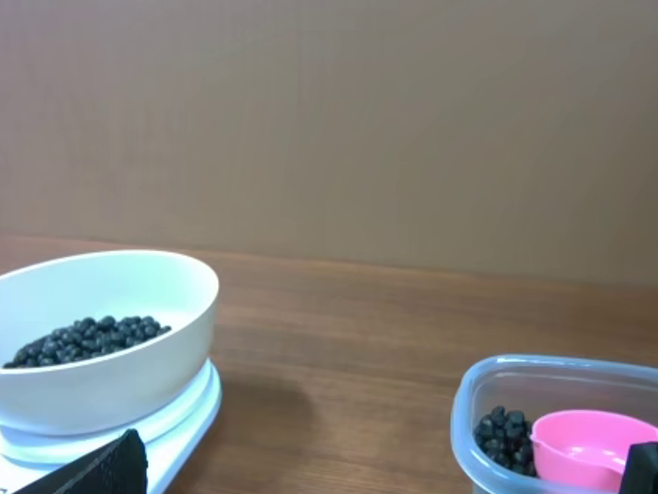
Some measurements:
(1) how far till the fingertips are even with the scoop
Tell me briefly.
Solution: About 16.7 centimetres.
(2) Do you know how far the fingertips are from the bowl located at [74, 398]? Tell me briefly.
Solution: 25.1 centimetres.
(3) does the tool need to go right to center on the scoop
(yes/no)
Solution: yes
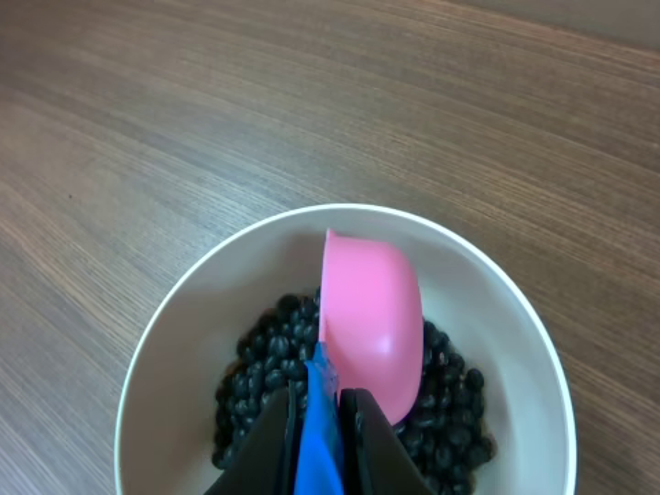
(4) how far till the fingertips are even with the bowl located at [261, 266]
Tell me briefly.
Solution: About 12.2 centimetres.
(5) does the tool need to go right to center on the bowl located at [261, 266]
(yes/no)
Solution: no
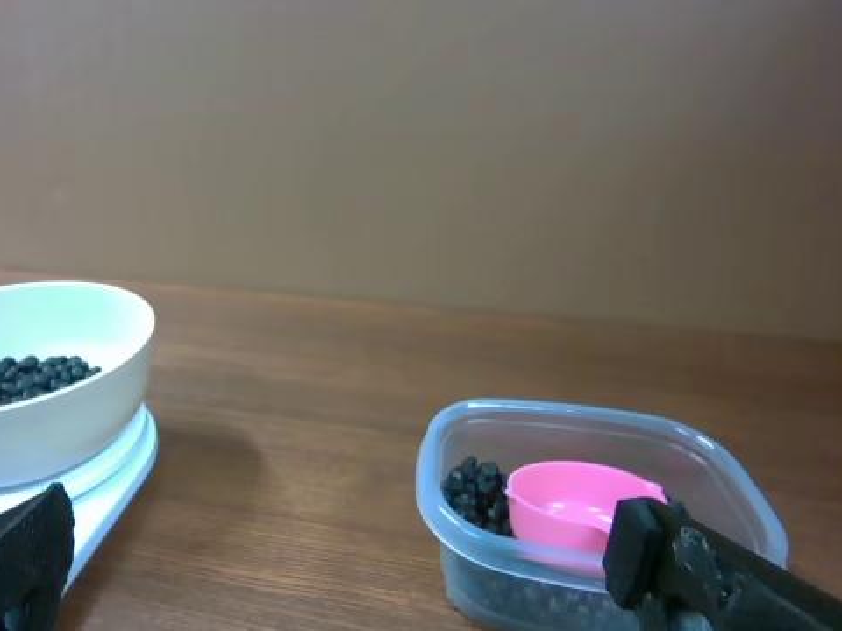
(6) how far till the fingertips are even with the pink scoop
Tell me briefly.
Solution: About 16.5 centimetres.
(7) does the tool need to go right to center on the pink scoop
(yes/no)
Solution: yes
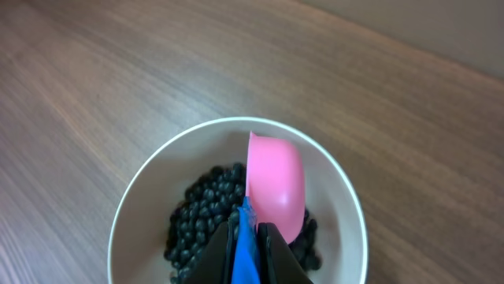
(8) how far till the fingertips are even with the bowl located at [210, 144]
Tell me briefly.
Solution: About 12.6 centimetres.
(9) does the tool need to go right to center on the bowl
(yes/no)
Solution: no
